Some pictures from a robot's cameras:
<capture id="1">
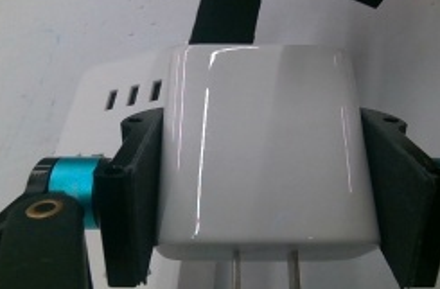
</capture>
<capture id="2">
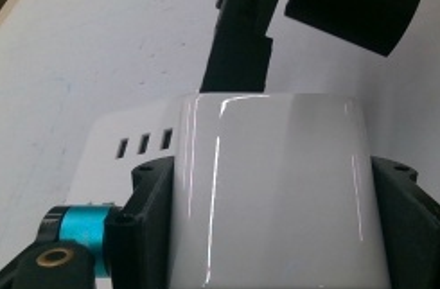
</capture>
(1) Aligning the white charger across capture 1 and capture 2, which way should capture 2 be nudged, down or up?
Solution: up
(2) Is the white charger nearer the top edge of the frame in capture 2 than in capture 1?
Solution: no
